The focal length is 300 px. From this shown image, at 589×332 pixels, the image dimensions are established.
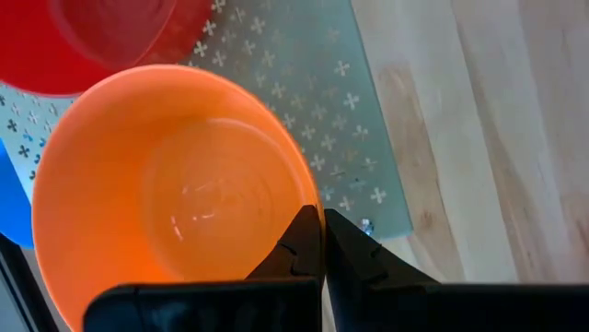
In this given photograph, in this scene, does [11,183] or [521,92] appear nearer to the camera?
[521,92]

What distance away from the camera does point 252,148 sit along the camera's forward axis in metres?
0.134

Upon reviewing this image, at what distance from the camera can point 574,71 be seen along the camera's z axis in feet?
0.775

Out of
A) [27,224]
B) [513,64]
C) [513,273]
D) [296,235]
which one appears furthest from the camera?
[27,224]

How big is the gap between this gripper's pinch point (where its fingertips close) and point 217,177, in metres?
0.059

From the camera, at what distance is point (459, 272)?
281mm

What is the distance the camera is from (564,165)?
0.818 ft

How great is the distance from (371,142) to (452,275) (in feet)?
0.491

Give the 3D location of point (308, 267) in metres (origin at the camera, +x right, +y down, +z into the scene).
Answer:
(0.003, 0.021, 0.064)

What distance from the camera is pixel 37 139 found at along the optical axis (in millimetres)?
174

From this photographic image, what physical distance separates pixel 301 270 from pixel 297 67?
23.8 centimetres

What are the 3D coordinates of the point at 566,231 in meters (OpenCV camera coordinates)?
(0.236, 0.054, 0.259)

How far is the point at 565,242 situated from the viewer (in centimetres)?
26.1

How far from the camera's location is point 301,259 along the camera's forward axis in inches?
2.67

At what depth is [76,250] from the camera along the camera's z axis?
0.128 meters

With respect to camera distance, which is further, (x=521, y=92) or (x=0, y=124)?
(x=521, y=92)

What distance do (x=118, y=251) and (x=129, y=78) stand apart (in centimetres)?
8.2

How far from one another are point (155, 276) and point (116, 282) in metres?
0.017

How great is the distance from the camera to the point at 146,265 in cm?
14.5

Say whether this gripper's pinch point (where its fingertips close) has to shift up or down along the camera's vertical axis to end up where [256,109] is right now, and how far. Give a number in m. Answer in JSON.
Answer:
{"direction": "up", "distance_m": 0.040}

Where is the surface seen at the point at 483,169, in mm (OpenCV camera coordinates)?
(165, 0, 261)

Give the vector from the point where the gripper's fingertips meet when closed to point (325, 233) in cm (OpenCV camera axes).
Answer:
(-0.2, 0.0, -2.1)

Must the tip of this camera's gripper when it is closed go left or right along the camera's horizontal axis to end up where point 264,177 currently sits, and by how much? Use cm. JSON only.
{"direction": "left", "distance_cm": 2.5}

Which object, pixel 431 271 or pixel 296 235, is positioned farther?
pixel 431 271

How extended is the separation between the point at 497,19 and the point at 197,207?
269 millimetres

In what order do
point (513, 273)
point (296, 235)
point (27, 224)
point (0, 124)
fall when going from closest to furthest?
point (296, 235)
point (0, 124)
point (513, 273)
point (27, 224)

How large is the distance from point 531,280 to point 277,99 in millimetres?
289
